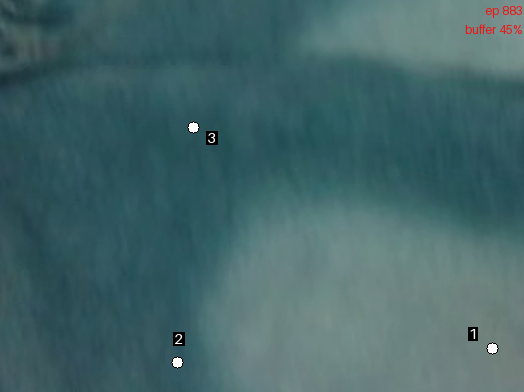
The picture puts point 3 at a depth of 39.2 cm.
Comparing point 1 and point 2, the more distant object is point 2.
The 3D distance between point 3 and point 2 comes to 9.2 cm.
